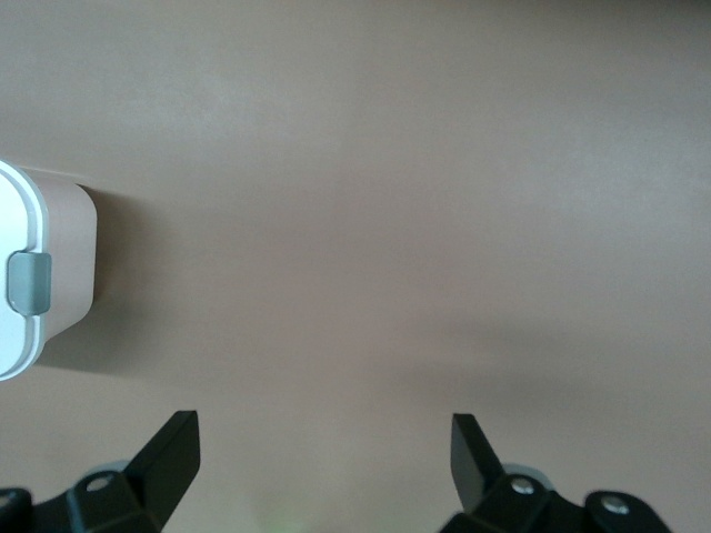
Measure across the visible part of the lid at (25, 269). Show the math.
Real size ~ 20.3 cm
Endpoints: (25, 174), (25, 369)
Size in pixels = 369 - 174 = 195 px
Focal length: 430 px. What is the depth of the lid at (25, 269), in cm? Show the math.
Depth = focal length * real size / size in pixels = 430 * 20.3 / 195 = 44.8 cm
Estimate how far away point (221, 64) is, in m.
0.542
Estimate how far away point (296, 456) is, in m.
0.629
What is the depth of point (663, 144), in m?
0.556
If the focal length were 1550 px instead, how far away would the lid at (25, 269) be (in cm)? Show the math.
Depth = focal length * real size / size in pixels = 1550 * 20.3 / 195 = 161.4 cm
